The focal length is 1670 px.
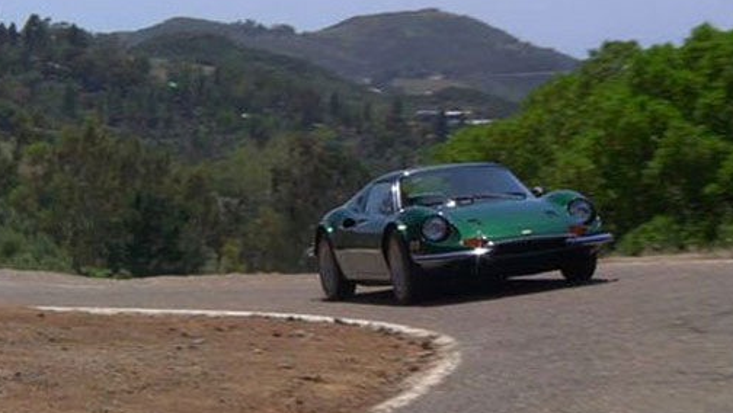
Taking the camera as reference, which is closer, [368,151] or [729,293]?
[729,293]

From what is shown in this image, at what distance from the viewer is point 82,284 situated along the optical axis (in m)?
26.4

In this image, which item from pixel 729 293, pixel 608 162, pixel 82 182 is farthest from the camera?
pixel 82 182

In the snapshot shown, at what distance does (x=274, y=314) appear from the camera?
15486 millimetres

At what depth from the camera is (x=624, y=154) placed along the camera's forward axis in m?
24.0

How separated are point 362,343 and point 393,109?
54.5 metres

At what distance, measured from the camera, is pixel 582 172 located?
964 inches

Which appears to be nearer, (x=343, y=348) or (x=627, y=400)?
(x=627, y=400)

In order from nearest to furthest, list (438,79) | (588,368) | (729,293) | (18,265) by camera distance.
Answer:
(588,368), (729,293), (18,265), (438,79)

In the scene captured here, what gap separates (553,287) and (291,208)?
41.2 m

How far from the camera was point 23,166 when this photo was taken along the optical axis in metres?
64.4

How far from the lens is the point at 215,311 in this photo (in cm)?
1599

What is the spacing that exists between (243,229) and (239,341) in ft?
159

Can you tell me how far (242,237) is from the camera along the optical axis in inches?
2329

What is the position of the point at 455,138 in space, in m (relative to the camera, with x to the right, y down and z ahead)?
(1.61, -1.21, 30.12)

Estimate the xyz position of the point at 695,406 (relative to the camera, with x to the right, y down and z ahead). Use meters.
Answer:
(1.80, 1.09, 9.18)

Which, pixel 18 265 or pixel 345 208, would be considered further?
pixel 18 265

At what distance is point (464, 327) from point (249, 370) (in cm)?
286

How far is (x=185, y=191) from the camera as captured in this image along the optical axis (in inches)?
2306

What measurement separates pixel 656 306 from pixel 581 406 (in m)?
3.99

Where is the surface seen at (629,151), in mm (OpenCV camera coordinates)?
(3732, -774, 23938)

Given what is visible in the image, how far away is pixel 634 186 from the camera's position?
23.8 metres

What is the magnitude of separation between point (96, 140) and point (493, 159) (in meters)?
32.9
